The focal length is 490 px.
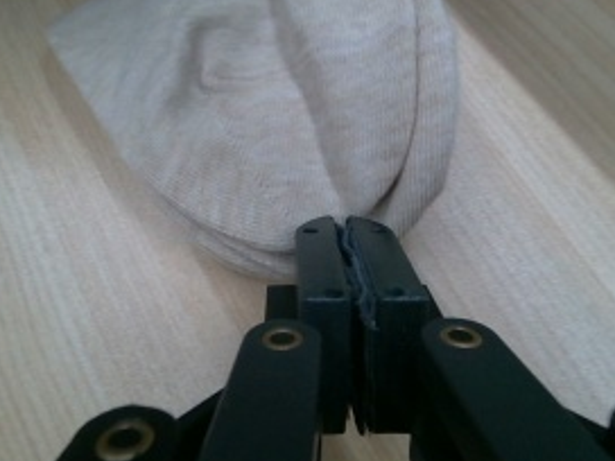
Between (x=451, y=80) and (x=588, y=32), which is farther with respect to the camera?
(x=588, y=32)

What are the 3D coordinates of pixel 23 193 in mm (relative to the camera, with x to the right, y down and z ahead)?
(-72, -9, 122)

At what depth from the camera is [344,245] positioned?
0.286 ft

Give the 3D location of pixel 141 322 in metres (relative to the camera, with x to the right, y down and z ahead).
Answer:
(-0.038, 0.021, 0.112)

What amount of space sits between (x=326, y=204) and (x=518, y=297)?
51 millimetres

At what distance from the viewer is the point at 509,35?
13.4 centimetres

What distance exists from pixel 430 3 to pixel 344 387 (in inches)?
3.08

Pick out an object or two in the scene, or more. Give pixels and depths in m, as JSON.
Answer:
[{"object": "folded beige cloth", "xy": [272, 98], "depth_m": 0.102}]

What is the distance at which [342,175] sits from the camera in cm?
9.7

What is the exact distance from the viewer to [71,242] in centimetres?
11.8

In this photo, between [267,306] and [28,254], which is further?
[28,254]

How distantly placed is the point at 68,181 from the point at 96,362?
0.046 metres

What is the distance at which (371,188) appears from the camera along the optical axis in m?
0.097

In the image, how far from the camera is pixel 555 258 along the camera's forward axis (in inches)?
4.49

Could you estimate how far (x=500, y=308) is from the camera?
11.1cm

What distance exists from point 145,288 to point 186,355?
1.9 cm

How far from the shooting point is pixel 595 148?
12.3 cm

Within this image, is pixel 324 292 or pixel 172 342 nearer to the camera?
pixel 324 292
